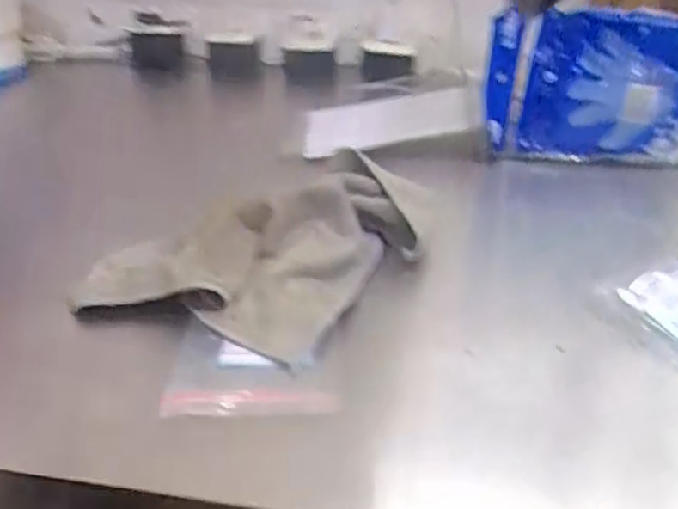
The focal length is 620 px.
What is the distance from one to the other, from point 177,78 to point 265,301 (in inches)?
28.41

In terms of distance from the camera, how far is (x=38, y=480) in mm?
326

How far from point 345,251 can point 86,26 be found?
86.9cm

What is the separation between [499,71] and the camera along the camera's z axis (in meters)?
0.591

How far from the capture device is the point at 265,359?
386mm

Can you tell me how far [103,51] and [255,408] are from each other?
2.654 feet

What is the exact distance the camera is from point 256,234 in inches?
19.27

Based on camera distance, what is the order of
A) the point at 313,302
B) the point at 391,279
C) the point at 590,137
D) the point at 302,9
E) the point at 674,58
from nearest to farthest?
the point at 313,302, the point at 391,279, the point at 674,58, the point at 590,137, the point at 302,9

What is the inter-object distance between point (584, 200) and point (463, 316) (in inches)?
10.76

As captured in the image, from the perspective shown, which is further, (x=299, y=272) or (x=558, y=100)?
(x=558, y=100)

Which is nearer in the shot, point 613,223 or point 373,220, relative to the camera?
point 373,220

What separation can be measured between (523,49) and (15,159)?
2.236 ft

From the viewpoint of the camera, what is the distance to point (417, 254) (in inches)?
18.38

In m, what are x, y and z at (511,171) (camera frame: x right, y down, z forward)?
(0.180, -0.086, 0.637)

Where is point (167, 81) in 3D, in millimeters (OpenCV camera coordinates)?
(-281, -284, 1026)

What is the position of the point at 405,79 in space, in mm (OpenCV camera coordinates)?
(92, -242, 853)

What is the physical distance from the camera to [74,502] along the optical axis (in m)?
0.328

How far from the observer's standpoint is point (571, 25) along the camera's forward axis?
0.545m

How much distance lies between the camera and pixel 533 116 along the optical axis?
60.7 centimetres

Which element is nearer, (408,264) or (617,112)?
(408,264)

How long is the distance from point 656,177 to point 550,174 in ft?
0.353

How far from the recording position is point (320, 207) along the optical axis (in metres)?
0.460

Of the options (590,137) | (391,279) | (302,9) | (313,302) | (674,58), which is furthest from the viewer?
(302,9)
